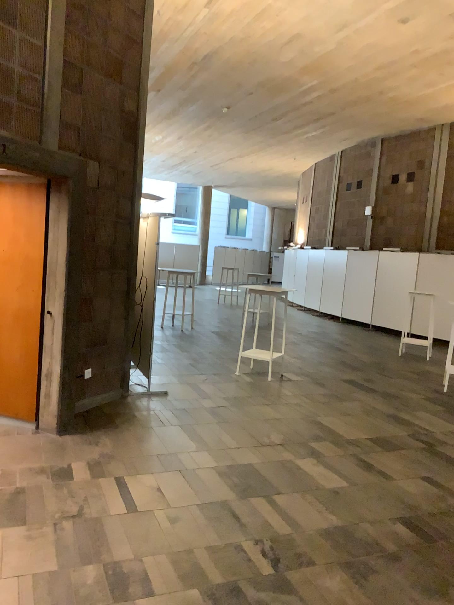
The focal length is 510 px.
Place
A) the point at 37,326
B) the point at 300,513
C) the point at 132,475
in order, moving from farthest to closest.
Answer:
the point at 37,326 > the point at 132,475 > the point at 300,513

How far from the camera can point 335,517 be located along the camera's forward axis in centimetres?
311

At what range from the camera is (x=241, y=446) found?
13.6ft

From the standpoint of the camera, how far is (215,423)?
464 cm

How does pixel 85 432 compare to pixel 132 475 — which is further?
pixel 85 432

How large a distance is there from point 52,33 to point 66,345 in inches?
98.0

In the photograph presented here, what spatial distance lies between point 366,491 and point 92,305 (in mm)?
2883

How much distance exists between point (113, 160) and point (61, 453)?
107 inches

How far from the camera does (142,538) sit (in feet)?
8.91

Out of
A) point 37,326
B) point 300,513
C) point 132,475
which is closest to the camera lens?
point 300,513

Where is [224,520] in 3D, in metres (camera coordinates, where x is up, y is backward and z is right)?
(-1.32, -2.97, -0.01)

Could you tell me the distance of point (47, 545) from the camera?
2.59 m

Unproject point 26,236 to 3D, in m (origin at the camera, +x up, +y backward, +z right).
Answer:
(0.49, -4.18, -1.66)

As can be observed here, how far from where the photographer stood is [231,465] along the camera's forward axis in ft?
12.3

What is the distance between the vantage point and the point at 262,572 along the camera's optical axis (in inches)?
99.4

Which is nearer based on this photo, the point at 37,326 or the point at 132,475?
the point at 132,475

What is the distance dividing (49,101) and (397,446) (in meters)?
4.10

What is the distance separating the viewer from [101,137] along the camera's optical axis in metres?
4.68

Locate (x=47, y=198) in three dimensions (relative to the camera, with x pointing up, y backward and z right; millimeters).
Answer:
(786, -4082, -1444)

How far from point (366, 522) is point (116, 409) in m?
2.65

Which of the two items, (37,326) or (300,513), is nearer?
(300,513)

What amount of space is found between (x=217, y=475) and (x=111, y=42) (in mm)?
3853

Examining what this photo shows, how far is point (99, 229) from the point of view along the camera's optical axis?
15.6 ft
